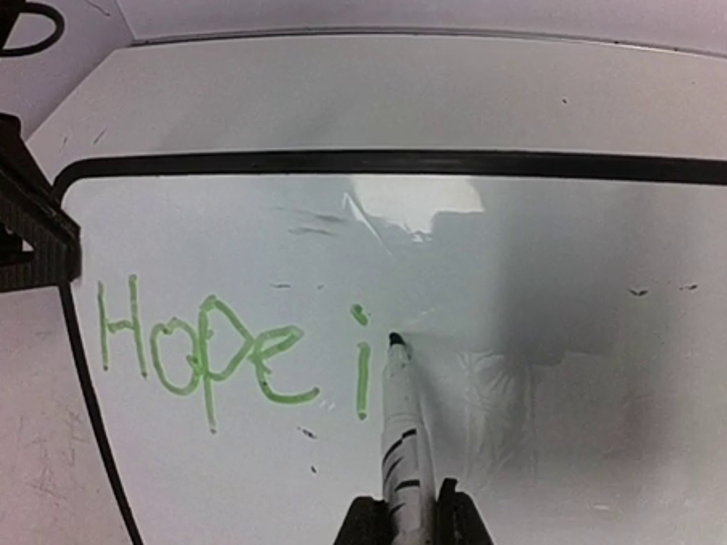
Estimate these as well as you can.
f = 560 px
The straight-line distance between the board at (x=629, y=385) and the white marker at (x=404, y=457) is 0.07 m.
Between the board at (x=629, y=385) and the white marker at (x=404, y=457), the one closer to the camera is the white marker.
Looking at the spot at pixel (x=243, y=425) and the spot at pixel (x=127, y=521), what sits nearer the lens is the spot at pixel (x=243, y=425).
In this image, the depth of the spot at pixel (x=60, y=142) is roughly 0.60 m.
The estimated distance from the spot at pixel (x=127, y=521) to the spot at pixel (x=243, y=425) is 0.09 m.
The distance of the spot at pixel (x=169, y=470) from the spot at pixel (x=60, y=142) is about 0.56 m.
